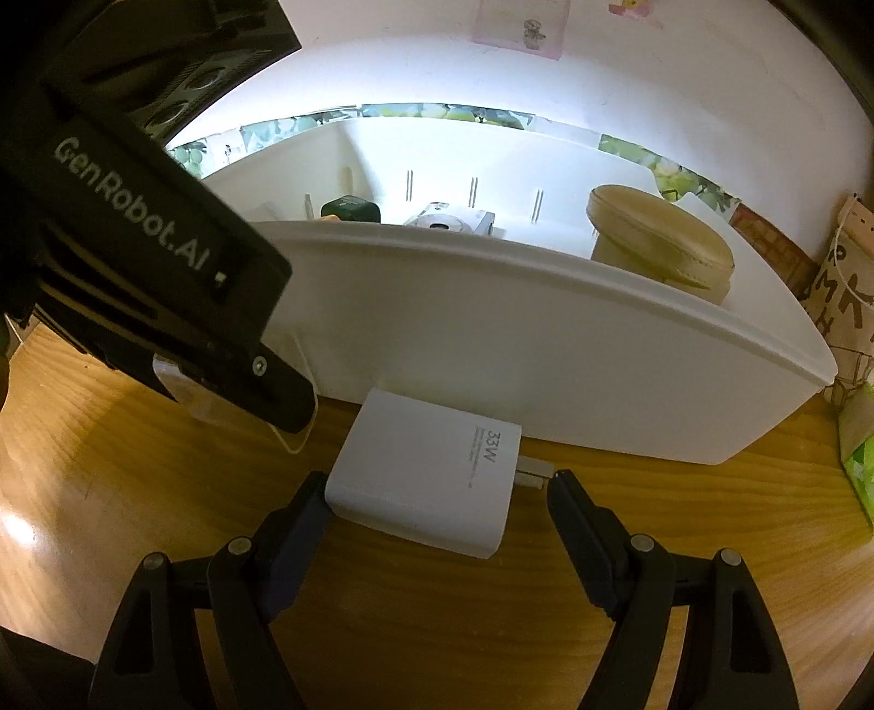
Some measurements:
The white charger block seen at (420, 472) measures 5.4 cm across.
